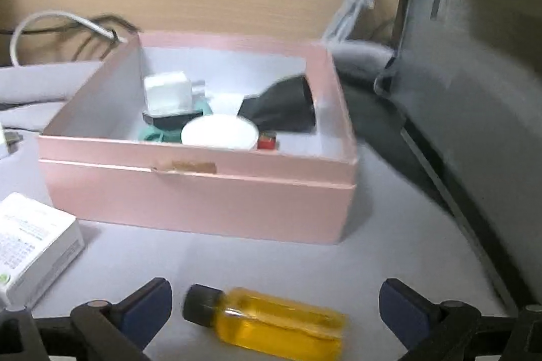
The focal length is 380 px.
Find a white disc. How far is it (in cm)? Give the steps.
Position in the image: (219, 135)
Edges: (183, 128), (259, 134)
Span in pixels = √((259 - 183)² + (134 - 128)²) = 76 px
Physical span ≈ 5.6 cm
Depth = focal length · physical span / span in pixels = 380 · 5.6 / 76 = 28.0 cm
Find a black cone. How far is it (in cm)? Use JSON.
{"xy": [284, 104], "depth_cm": 31.5}
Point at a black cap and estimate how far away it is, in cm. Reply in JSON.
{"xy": [202, 306], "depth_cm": 17.9}
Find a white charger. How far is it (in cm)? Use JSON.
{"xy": [166, 92], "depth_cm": 32.9}
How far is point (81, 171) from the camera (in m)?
0.206
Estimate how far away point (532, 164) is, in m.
0.185
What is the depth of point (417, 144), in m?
0.326
